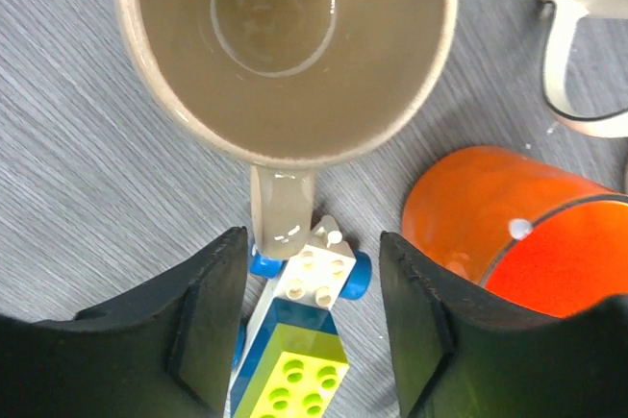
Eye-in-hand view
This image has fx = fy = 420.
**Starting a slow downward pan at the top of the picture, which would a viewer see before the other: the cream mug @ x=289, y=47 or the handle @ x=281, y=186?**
the cream mug

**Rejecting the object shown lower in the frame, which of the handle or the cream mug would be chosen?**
the cream mug

